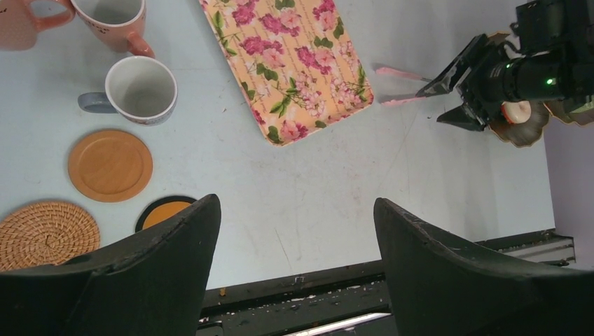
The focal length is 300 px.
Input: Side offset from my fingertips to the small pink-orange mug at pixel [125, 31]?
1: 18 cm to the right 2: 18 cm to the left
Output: 2
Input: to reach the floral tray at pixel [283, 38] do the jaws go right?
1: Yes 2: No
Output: 2
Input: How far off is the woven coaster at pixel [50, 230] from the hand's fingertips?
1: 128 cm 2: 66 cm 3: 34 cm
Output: 3
